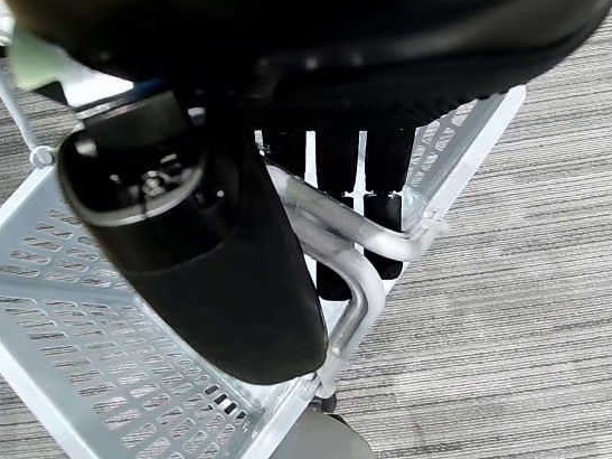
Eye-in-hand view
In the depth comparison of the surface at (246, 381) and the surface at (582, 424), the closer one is the surface at (246, 381).
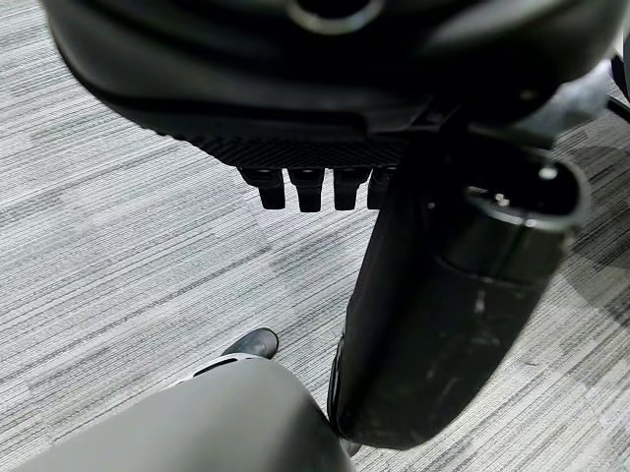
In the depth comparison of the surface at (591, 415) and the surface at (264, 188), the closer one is the surface at (264, 188).
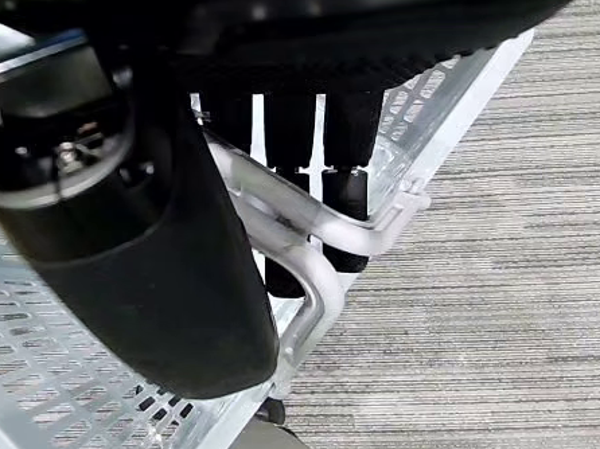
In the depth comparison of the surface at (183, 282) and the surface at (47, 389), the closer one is the surface at (183, 282).
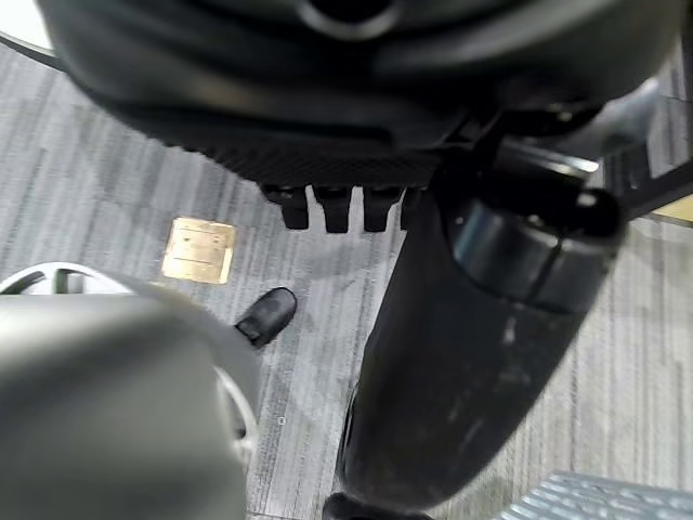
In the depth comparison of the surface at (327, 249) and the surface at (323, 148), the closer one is the surface at (323, 148).
